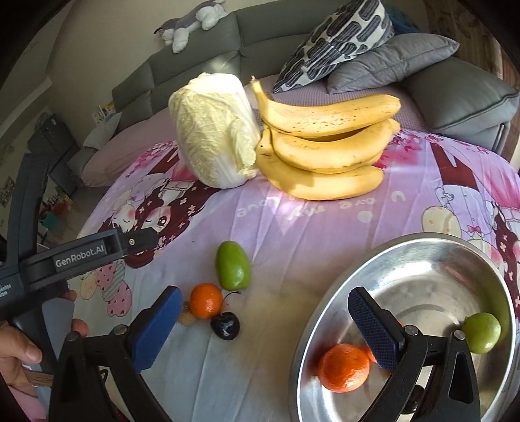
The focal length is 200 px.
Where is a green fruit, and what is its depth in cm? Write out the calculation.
Location: (231, 261)
Opposite edges: (216, 268), (249, 262)
Size in pixels = √((249 - 216)² + (268 - 262)²) = 34 px
Real size ≈ 3.4 cm
Depth = focal length · real size / size in pixels = 200 · 3.4 / 34 = 20.0 cm
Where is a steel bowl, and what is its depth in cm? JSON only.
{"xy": [432, 280], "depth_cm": 13.9}
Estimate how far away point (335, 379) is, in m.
0.104
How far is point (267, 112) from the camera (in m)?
0.200
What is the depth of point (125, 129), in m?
1.292
